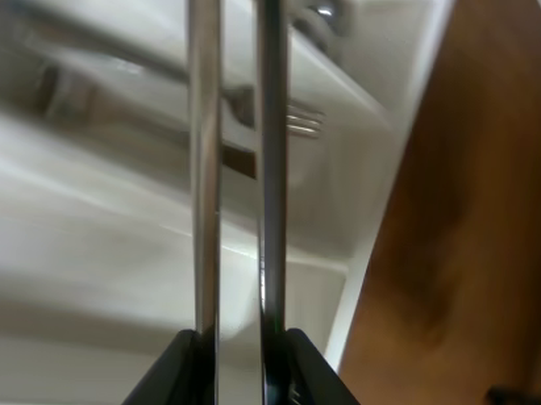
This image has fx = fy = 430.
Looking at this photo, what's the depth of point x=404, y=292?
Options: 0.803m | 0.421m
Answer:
0.421m
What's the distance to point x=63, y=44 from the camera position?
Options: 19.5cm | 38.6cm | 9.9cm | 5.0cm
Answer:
19.5cm
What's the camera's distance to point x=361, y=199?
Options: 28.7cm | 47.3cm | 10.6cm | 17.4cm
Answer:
28.7cm
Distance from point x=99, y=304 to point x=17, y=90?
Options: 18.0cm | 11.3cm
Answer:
11.3cm
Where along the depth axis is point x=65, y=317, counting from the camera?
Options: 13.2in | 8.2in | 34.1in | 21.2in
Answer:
8.2in
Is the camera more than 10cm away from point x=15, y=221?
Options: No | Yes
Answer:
Yes
